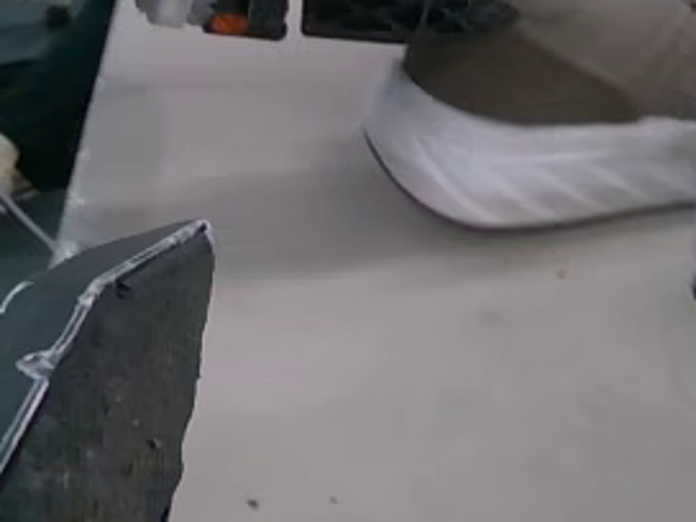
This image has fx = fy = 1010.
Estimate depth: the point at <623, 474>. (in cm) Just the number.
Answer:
28.8
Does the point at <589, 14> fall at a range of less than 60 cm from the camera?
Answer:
yes
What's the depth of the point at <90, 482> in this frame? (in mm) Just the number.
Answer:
77
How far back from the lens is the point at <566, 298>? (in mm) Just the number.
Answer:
348
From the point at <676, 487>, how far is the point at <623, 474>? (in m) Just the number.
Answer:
0.015
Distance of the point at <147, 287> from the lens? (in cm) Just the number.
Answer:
8.9
